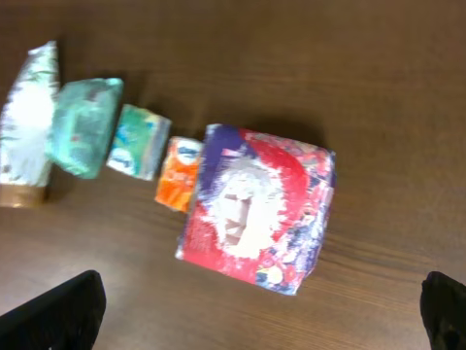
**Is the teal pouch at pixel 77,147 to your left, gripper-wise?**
yep

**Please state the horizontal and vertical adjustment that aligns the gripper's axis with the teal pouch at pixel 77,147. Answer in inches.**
left 8.1, down 1.9

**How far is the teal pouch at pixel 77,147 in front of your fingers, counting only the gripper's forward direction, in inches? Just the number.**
10.3

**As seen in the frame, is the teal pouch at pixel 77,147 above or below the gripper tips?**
above

